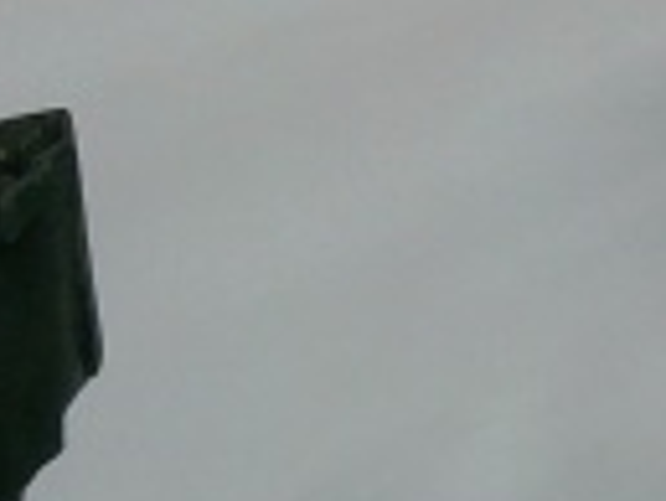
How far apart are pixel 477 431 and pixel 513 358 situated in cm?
2.0

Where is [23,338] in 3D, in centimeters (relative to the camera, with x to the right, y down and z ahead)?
(-2.1, 0.6, 8.6)

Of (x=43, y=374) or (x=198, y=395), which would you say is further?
(x=198, y=395)

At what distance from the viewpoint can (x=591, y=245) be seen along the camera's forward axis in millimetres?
270

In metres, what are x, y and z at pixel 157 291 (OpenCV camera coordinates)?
(-0.040, 0.009, 0.283)

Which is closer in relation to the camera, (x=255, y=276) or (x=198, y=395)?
(x=198, y=395)

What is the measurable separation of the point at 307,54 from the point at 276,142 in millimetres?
39

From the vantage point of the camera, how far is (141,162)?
316 mm

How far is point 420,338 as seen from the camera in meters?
0.259

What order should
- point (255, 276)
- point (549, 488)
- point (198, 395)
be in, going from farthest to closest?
point (255, 276), point (198, 395), point (549, 488)

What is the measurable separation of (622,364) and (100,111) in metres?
0.169

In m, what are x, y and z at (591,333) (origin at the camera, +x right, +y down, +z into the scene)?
(0.059, 0.019, 0.253)

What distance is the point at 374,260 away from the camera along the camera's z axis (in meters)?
0.278

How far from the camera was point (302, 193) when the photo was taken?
0.298m

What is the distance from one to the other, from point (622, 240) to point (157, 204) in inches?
4.73

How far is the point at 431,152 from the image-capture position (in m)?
0.300

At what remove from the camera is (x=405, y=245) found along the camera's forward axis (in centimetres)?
28.0

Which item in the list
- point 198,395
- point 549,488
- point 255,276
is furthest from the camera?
point 255,276

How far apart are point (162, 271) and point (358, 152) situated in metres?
0.059

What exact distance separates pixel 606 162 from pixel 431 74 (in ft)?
0.205

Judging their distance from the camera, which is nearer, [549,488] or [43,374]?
[43,374]

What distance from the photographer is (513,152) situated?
0.296 m

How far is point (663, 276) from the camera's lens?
0.851ft
